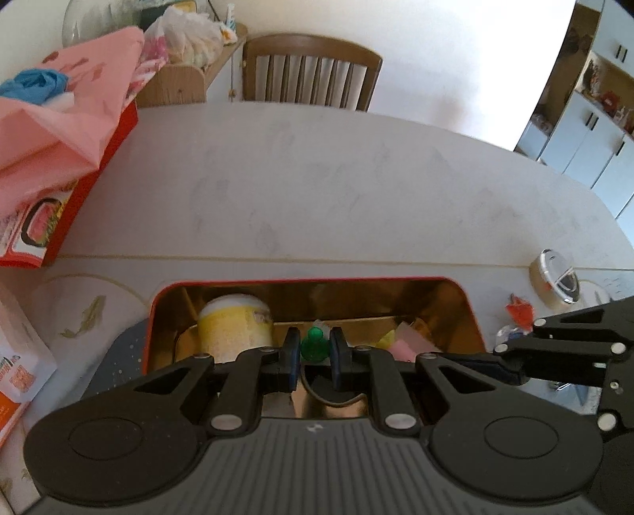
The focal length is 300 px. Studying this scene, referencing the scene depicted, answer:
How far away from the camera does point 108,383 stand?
0.16 m

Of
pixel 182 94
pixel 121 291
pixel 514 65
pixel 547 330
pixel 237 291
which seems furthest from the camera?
pixel 514 65

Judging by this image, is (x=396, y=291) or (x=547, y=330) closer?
(x=547, y=330)

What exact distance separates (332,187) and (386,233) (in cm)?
7.9

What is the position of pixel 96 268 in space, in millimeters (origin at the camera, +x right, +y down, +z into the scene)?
(-193, 4, 211)

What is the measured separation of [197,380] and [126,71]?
0.29 meters

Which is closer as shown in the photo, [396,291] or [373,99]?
[396,291]

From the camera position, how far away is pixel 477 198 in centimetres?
34.7

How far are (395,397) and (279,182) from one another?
0.884 feet

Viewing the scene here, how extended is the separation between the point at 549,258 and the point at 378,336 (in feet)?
0.80

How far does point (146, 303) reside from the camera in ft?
0.66

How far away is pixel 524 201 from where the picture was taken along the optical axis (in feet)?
1.22

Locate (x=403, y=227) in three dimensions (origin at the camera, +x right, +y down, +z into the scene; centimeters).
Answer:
(9.0, -3.7, 28.8)

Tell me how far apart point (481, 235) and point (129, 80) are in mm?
399

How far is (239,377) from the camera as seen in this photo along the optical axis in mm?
82

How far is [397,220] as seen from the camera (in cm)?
29.3

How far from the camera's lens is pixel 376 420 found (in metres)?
0.06

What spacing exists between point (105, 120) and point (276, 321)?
0.18 meters

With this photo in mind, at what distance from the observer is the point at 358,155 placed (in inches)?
14.03

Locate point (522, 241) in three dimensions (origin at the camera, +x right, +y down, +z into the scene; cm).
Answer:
(27.0, -3.0, 31.3)

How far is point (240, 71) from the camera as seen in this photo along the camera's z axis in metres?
0.76

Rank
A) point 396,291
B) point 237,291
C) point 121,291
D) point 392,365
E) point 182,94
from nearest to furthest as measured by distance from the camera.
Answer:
1. point 392,365
2. point 237,291
3. point 396,291
4. point 121,291
5. point 182,94

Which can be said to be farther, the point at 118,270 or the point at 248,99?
the point at 248,99
